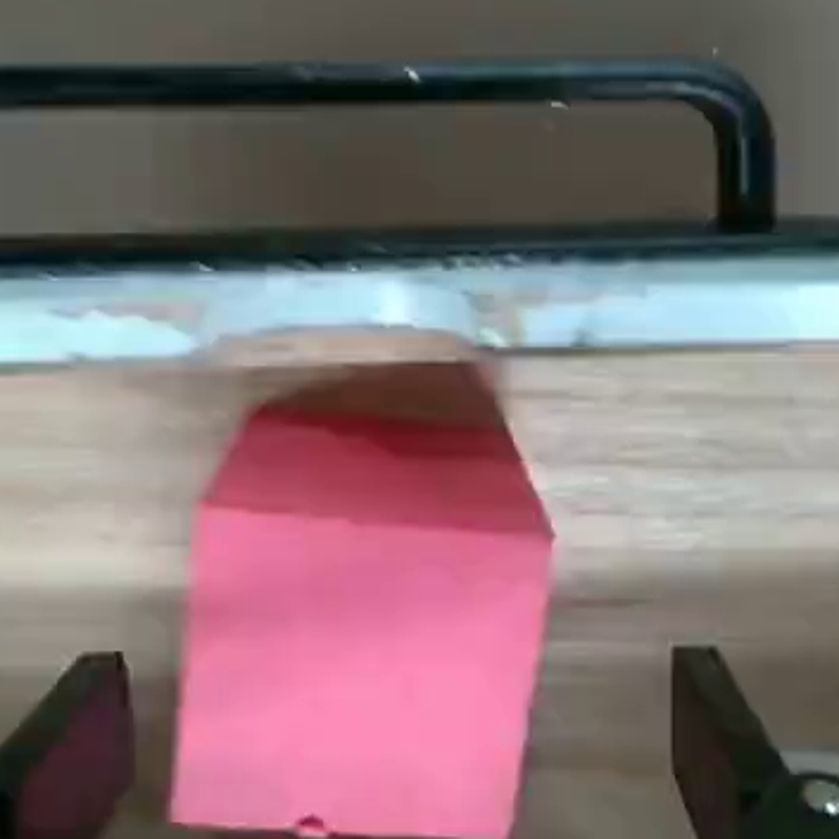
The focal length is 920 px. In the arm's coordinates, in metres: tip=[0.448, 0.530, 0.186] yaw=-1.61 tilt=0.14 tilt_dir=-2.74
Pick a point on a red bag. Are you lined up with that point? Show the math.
Red bag: pixel (362, 626)
Spot straight below the gripper: (409, 654)
Offset right in the picture ≈ -0.007 m
Offset up in the picture ≈ 0.011 m
Picture right, in the arm's axes = (cos(yaw), sin(yaw)) = (cos(-1.61), sin(-1.61)) = (-0.039, -0.999)
Picture up, in the arm's axes = (-sin(yaw), cos(yaw)) = (0.999, -0.039)
Move = offset right · picture right + offset up · picture up = -0.007 · (-0.039, -0.999) + 0.011 · (0.999, -0.039) = (0.011, 0.007) m
Goal = tip + move = (0.448, 0.530) + (0.011, 0.007) = (0.459, 0.537) m
Length of the move = √(0.011² + 0.007²) = 0.013 m
Lined up (within 0.02 m)? 0.013 < 0.02, so yes
